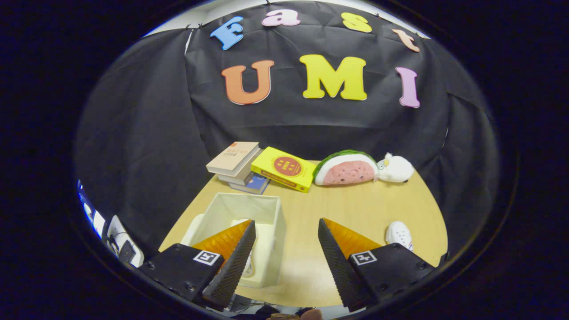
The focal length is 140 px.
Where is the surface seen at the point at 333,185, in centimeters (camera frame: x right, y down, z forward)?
(19.4, 11.1, 59.8)

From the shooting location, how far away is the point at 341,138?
77.9 centimetres

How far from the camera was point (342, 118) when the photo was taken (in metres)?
0.716

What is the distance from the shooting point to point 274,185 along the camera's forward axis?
628mm

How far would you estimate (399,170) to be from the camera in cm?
50.2

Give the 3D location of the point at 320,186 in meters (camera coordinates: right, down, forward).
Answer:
(0.136, 0.116, 0.599)

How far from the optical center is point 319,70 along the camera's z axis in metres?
0.594

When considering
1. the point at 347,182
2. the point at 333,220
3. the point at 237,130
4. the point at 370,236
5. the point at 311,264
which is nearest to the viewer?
the point at 311,264

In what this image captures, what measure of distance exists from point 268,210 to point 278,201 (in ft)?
0.226

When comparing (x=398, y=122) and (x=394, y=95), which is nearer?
(x=394, y=95)

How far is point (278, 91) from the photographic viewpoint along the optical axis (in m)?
0.703

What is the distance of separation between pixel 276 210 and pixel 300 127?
0.607m

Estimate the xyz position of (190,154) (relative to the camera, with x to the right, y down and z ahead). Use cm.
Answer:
(-68.7, -6.8, 83.2)

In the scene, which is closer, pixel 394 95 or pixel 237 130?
pixel 394 95

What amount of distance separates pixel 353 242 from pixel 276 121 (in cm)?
79.7

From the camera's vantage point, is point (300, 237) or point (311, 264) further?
point (300, 237)

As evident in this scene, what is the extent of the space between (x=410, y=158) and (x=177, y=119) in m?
1.611

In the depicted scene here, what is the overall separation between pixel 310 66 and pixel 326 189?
2.361ft

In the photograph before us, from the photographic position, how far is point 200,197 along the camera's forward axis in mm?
572

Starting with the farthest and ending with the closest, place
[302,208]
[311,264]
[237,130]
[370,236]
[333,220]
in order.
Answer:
[237,130] > [302,208] > [333,220] > [370,236] > [311,264]

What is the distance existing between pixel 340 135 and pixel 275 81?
51.0cm

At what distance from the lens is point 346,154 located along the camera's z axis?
556 millimetres

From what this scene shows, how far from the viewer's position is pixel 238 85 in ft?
2.311
